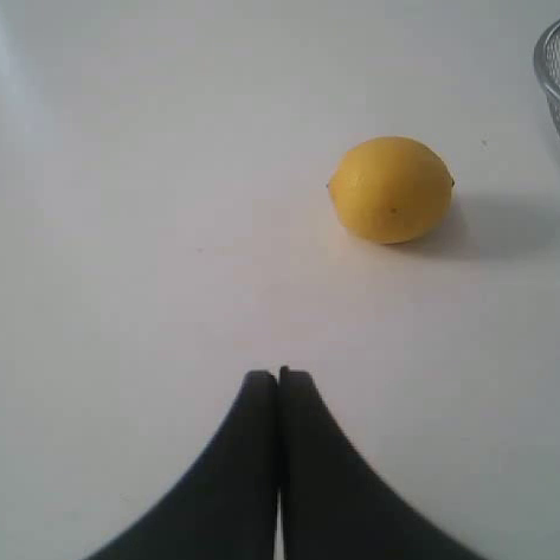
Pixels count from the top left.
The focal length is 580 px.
the lemon left/right from fingers (centimetres) = right by 5.7
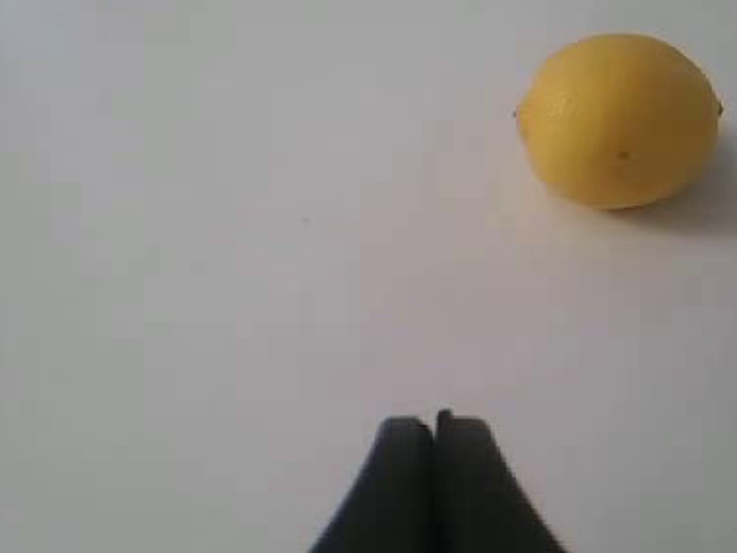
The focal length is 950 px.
the lemon left/right from fingers (centimetres) = right by 5.7
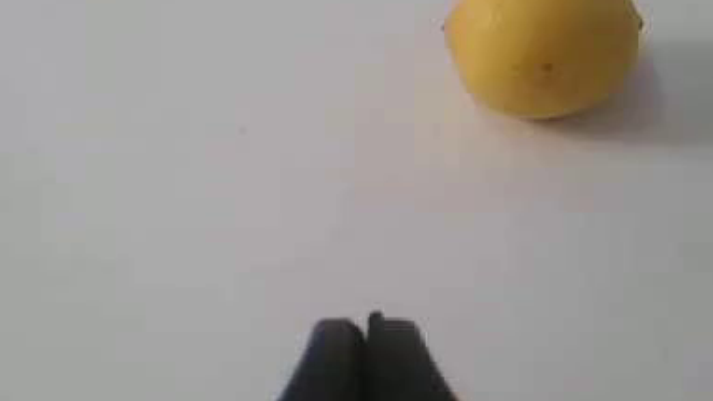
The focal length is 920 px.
the lemon left/right from fingers (centimetres) = right by 5.7
